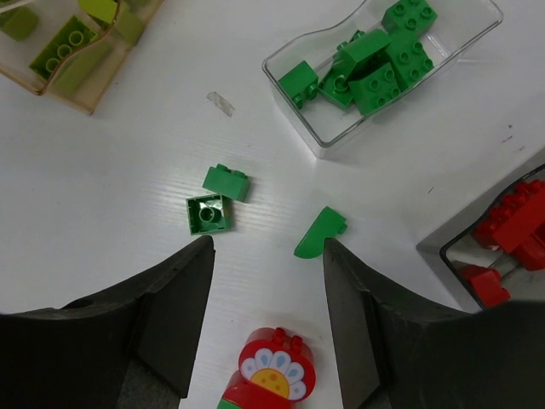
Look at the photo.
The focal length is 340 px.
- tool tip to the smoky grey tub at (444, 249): 6 inches
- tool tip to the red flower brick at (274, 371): 6 inches
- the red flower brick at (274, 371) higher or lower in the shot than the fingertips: lower
